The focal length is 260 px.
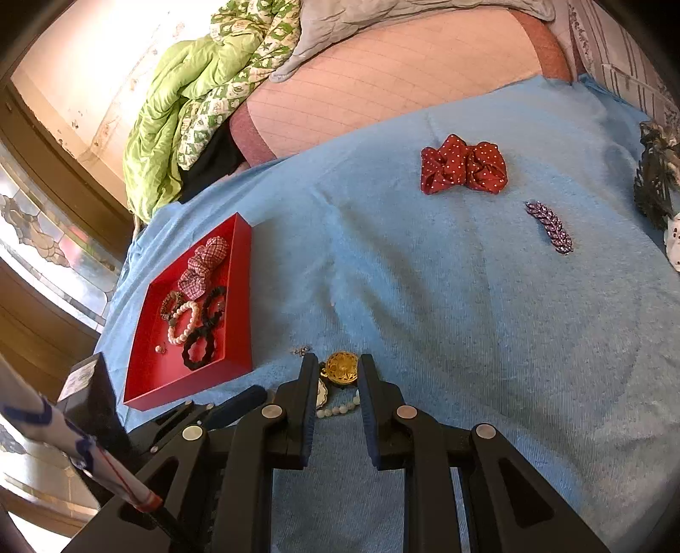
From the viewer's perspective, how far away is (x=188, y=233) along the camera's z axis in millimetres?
514

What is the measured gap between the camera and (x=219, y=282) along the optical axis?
33.1 cm

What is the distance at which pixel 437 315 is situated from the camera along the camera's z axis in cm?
17.3

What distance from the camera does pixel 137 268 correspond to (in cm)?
56.1

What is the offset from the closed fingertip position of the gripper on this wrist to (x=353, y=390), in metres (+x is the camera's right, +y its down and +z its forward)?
(0.011, 0.031, 0.043)

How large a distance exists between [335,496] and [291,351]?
0.408ft

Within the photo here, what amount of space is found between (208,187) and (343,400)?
0.65 m

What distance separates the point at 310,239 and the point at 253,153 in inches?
15.58

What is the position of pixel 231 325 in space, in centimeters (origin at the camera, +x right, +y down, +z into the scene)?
(-9.8, 3.0, 23.2)

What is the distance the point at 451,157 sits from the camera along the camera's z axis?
0.20 m

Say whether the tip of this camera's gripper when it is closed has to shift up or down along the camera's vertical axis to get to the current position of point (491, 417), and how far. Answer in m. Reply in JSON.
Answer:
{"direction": "down", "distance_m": 0.035}

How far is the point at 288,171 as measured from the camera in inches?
17.31

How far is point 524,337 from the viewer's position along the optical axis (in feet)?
0.43

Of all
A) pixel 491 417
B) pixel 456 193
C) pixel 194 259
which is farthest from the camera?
pixel 194 259

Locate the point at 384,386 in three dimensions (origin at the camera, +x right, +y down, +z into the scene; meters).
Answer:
(0.019, 0.036, 0.095)

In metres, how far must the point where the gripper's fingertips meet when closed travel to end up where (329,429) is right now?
0.07

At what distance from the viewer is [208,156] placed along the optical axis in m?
0.57

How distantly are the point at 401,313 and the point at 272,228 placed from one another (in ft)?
0.77

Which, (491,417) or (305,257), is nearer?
(491,417)

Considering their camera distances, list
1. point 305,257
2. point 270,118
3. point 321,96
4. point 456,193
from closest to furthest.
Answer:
1. point 456,193
2. point 305,257
3. point 321,96
4. point 270,118

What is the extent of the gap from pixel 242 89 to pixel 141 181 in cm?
41.7

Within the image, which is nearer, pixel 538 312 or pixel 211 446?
pixel 211 446

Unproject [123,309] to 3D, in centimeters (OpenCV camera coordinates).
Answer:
(-51.4, 3.9, 47.9)

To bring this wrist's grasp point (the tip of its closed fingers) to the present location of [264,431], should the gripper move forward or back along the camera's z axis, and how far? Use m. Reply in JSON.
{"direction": "back", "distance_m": 0.061}

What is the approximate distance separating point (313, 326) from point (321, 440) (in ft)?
0.32

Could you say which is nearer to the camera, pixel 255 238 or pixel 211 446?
pixel 211 446

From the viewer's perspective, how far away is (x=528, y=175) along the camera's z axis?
0.19m
